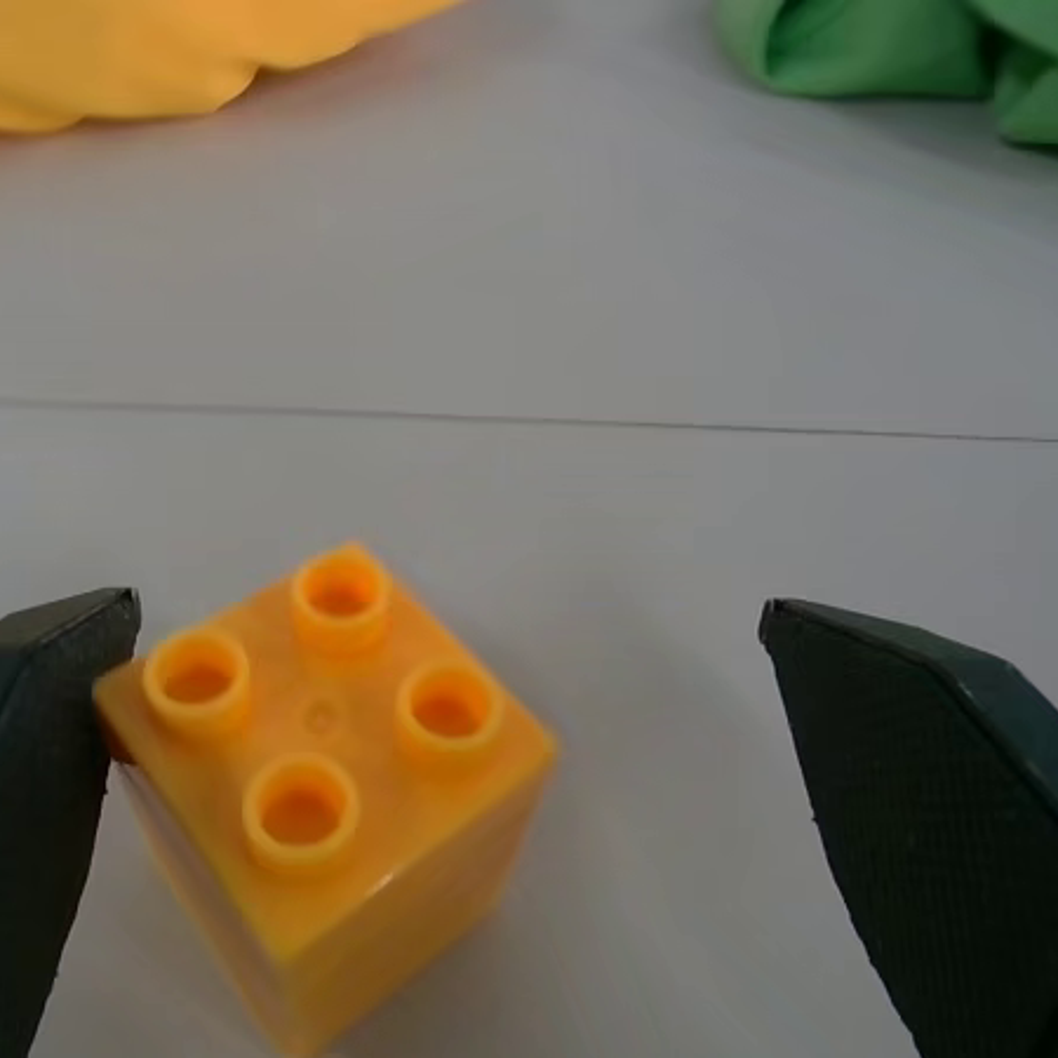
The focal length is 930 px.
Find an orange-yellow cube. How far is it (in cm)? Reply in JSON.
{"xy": [332, 774], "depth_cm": 8.2}
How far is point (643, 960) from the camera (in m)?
0.108
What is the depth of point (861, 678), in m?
0.083
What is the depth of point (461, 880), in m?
0.099
